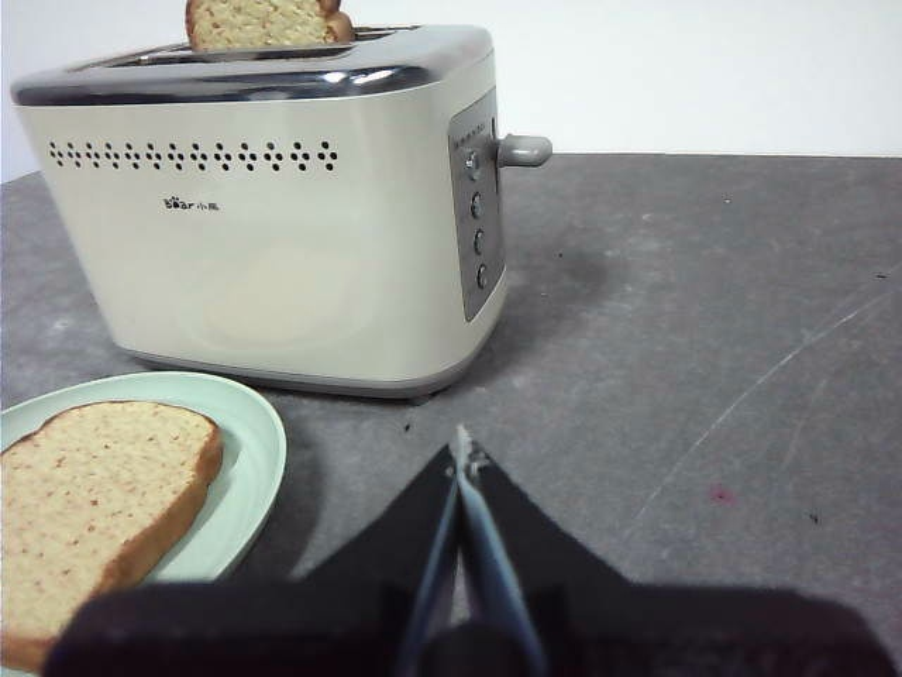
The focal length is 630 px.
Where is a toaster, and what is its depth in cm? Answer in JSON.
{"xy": [282, 239], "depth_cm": 30.8}
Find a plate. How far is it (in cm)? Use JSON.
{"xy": [252, 452], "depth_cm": 32.3}
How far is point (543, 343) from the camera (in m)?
0.406
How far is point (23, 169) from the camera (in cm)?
89.9
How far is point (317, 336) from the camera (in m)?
0.336
